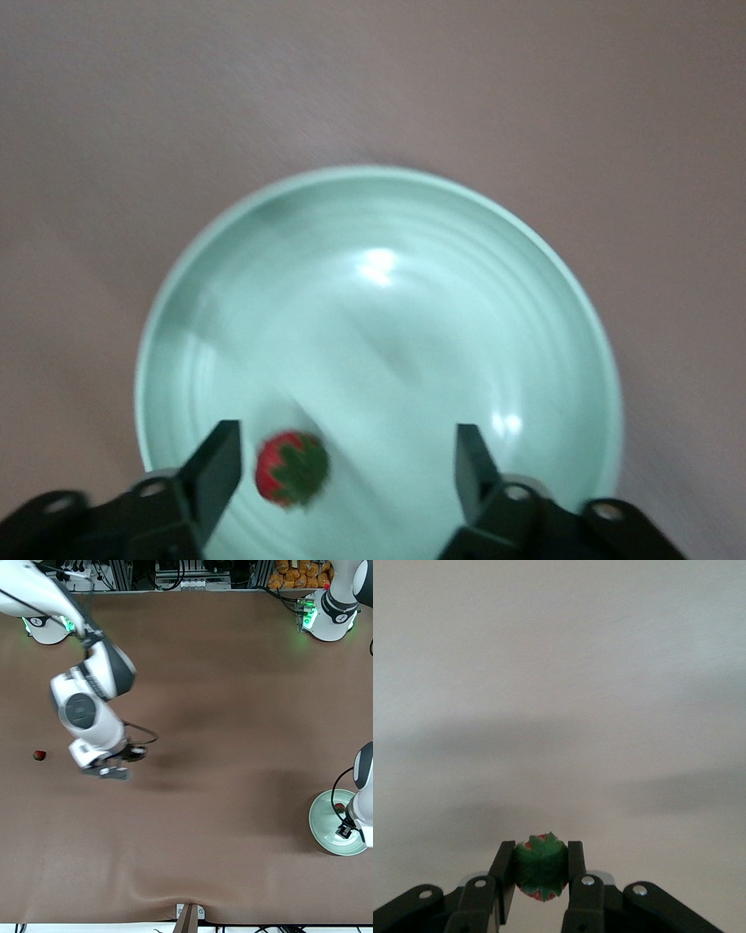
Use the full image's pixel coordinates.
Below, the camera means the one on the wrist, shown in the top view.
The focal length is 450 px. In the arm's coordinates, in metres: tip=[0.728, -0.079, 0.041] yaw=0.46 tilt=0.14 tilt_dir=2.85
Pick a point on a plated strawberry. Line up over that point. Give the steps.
Plated strawberry: pixel (292, 470)
Where the gripper would land: (363, 421)
Offset right in the image: about -0.028 m
Offset up in the image: about -0.015 m
Image right, in the arm's axes = (cos(yaw), sin(yaw)) = (cos(0.46), sin(0.46)) = (0.896, 0.444)
Image up, in the arm's axes = (-sin(yaw), cos(yaw)) = (-0.444, 0.896)
Move = offset right * image right + offset up * image up = -0.028 * (0.896, 0.444) + (-0.015) * (-0.444, 0.896) = (-0.018, -0.026) m
Target = tip + move = (0.728, -0.079) + (-0.018, -0.026) = (0.710, -0.105) m
Length of the move = sqrt((-0.018)^2 + (-0.026)^2) = 0.032 m
Lined up to begin with (within 0.02 m)? 0.032 >= 0.02, so no
